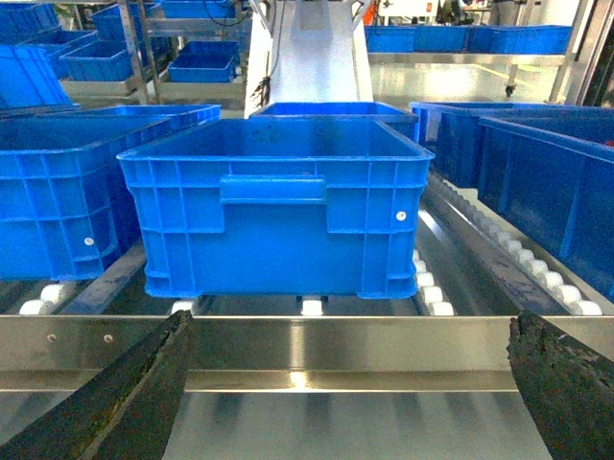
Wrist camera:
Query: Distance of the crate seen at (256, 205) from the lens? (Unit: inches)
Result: 15.5 in
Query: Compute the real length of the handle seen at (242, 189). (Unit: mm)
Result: 101 mm
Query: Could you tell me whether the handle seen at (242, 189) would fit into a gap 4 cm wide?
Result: yes
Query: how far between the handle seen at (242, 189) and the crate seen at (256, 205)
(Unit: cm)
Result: 2.7 cm
